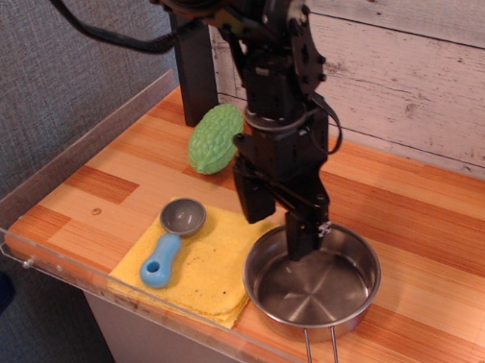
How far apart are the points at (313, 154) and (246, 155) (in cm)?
4.9
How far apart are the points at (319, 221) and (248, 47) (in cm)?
12.0
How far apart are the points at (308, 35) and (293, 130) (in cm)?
6.2
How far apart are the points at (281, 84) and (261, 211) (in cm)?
13.9
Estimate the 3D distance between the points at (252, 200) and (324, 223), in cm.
8.1
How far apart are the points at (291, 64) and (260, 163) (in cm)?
7.8
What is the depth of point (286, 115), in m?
0.363
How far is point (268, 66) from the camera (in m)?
0.347
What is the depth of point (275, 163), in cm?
38.5
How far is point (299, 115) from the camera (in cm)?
37.0
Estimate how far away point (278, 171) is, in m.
0.390
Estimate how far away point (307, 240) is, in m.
0.423
